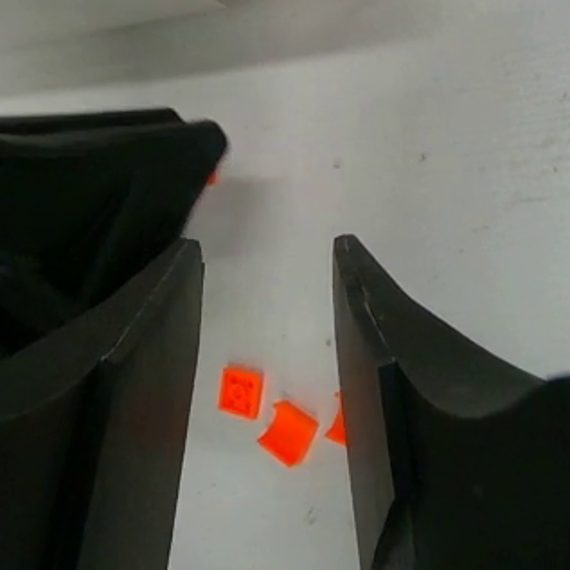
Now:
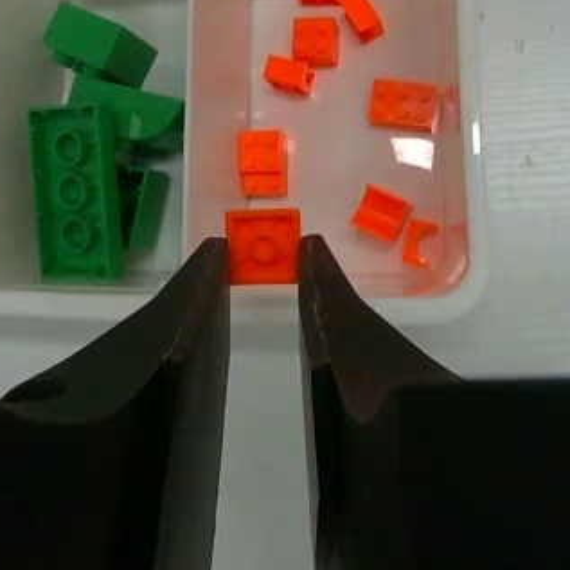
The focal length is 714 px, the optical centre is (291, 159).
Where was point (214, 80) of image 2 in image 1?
out of view
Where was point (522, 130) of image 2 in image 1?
out of view
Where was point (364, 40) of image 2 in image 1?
out of view
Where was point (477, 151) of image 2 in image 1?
out of view
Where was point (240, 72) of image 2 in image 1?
out of view
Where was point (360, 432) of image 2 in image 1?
on the gripper
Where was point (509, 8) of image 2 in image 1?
out of view
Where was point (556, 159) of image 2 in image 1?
out of view
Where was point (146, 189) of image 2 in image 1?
out of view
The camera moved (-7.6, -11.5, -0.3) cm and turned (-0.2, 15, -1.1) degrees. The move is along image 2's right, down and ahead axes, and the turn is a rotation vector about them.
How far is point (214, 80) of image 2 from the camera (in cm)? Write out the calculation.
Match in image 1: out of view, so can't triangulate
Depth: about 24.6 cm
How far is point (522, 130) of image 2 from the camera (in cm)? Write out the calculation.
Match in image 1: out of view, so can't triangulate
Depth: about 26.4 cm
